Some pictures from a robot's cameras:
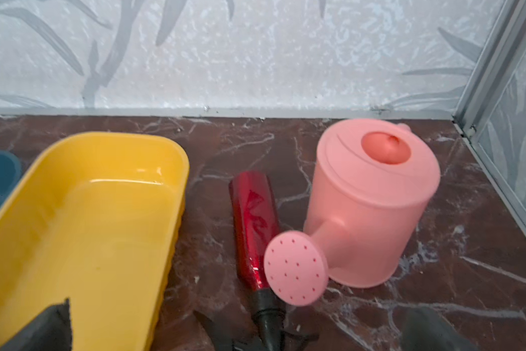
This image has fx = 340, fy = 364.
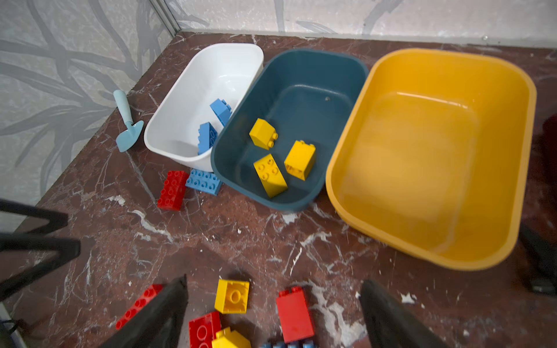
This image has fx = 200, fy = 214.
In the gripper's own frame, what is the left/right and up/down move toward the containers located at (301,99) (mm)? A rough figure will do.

60 to the right and 41 up

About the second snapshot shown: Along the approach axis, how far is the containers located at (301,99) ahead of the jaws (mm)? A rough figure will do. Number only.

319

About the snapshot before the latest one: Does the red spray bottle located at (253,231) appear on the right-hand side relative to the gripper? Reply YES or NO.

YES

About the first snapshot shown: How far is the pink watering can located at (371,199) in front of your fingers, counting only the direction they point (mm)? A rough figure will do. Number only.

137

